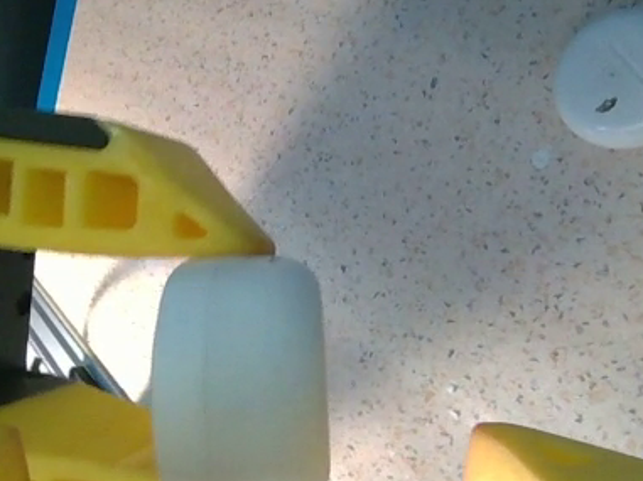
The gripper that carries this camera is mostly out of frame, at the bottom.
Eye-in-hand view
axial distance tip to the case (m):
0.015
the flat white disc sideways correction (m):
0.134 right
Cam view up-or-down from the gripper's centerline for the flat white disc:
up
